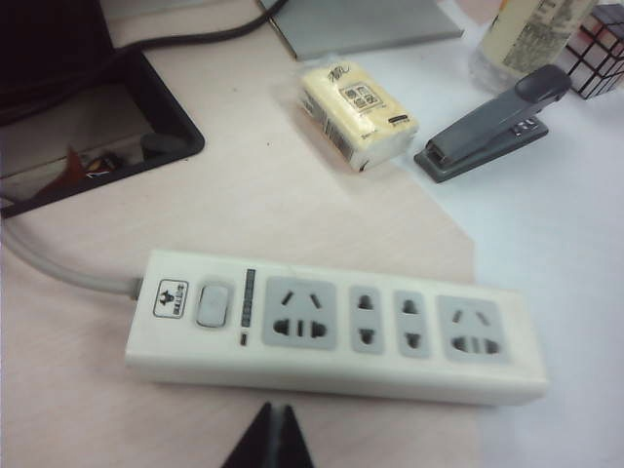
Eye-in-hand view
If a report wrongly lists one of the power strip or the grey button seen at column 213, row 301 as the smaller, which one does it list?
the power strip
In the sentence 'the grey button seen at column 213, row 301 is ___ than the power strip', which word makes the sentence true, bigger or smaller?
smaller
Which side border of the image, right or left, has less space between it and the grey button seen at column 213, row 301?
left
